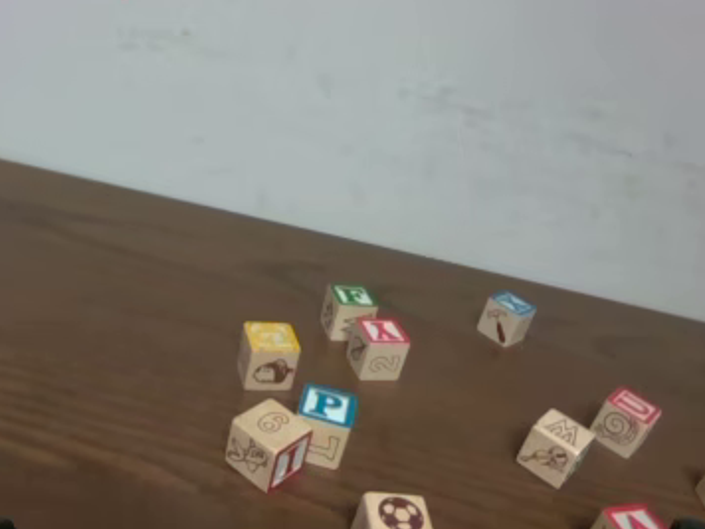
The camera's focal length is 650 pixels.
Hooking the pale yellow-faced cube seen at (553, 450) and towing it rightward across the picture would take it which way, away from the centre or toward the centre?
=> away from the centre
Shifting my gaze from the blue-lettered cube seen at (327, 407) to the pale yellow-faced cube seen at (553, 450) in this shot, do my eyes move right or left?
=> right
